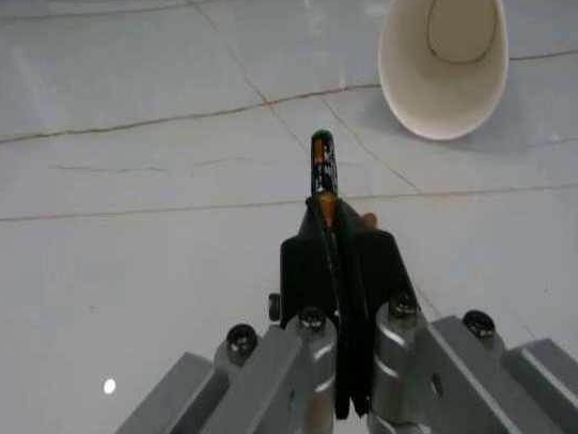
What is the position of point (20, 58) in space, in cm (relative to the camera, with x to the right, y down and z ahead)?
(-38.5, -17.1, 49.8)

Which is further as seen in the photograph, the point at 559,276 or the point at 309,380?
the point at 559,276

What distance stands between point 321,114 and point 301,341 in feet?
0.794

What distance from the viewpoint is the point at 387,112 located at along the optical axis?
29.2 cm

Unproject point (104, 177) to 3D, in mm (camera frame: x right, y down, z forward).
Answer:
(-153, -24, 287)

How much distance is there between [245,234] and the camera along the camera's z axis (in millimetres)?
227

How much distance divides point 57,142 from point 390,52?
1.020 feet

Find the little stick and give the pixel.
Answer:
(321, 165)

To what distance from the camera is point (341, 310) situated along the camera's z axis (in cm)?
9.7

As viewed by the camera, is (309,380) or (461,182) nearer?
(309,380)

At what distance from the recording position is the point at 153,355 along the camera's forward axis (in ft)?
0.598

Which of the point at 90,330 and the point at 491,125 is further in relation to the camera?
the point at 491,125

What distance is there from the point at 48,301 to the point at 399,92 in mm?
267

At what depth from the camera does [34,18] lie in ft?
2.019

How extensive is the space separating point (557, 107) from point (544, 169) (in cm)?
6.9

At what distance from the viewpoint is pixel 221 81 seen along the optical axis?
36.7 cm

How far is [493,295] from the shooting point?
0.579 ft

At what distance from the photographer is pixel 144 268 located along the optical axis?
22.0cm
